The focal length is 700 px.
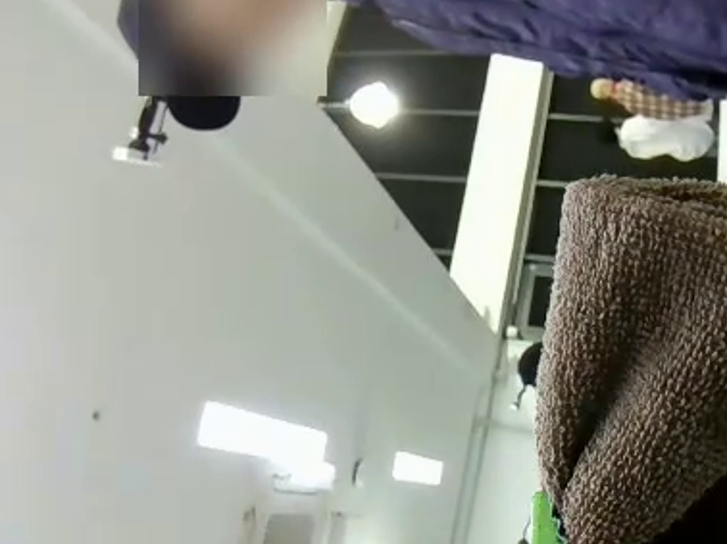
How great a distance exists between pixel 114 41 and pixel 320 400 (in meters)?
1.95

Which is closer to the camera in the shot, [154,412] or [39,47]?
[39,47]

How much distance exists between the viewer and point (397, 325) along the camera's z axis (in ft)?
13.52

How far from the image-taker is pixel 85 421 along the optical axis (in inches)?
81.06

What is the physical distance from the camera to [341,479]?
3.54m

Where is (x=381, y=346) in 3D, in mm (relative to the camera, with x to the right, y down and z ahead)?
(100, 422, 3953)

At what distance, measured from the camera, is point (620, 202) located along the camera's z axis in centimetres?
10.2

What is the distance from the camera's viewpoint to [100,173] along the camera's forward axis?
211.3 cm

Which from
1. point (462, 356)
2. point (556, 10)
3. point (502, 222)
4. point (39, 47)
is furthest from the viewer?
point (502, 222)

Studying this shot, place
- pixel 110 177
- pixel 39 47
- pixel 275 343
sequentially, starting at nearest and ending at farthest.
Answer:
pixel 39 47, pixel 110 177, pixel 275 343

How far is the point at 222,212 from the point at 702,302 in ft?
8.69

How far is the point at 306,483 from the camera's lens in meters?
3.26

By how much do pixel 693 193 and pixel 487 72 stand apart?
6331mm

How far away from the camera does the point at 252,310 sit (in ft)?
9.39

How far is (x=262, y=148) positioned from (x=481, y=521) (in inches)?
149.62

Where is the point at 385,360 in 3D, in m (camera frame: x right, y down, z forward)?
(0.122, 0.503, 3.988)

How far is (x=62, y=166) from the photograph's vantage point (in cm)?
196.8

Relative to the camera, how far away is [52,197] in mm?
1946

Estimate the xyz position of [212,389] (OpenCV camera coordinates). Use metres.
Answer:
(-0.585, 0.440, 2.629)

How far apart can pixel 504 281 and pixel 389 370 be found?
203.7 centimetres

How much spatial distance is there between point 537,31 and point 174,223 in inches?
79.41

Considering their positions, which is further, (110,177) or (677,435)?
(110,177)

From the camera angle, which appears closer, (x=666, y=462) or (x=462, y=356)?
(x=666, y=462)
